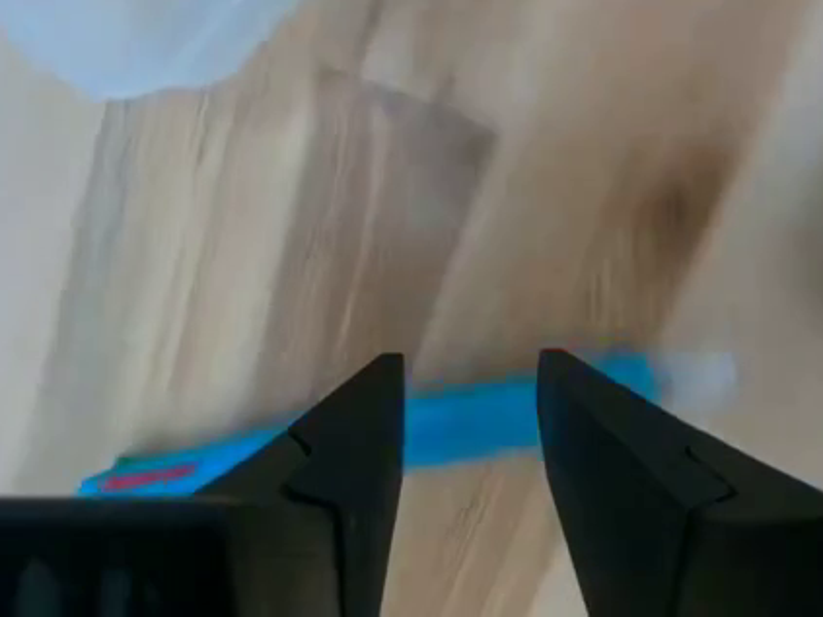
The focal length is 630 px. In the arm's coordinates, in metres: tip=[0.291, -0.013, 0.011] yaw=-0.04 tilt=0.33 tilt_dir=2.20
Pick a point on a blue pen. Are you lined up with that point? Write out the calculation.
Blue pen: at (471, 421)
Spot straight below the gripper: (489, 353)
Offset right in the image: about -0.004 m
Offset up in the image: about -0.015 m
Image right, in the arm's axes = (cos(yaw), sin(yaw)) = (cos(-0.04), sin(-0.04)) = (0.999, -0.040)
Image up, in the arm's axes = (-sin(yaw), cos(yaw)) = (0.040, 0.999)
Move = offset right * image right + offset up * image up = -0.004 * (0.999, -0.040) + (-0.015) * (0.040, 0.999) = (-0.005, -0.015) m
Target = tip + move = (0.291, -0.013) + (-0.005, -0.015) = (0.286, -0.028) m
Length of the move = sqrt((-0.005)^2 + (-0.015)^2) = 0.016 m
Lined up (within 0.02 m)? 0.016 < 0.02, so yes
